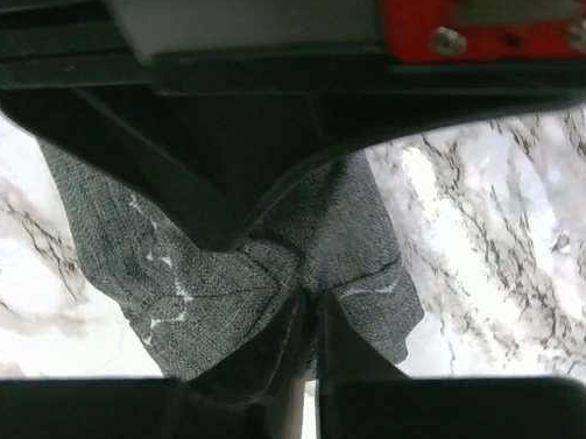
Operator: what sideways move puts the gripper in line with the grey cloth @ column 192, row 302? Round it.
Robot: Probably 4 centimeters to the left.
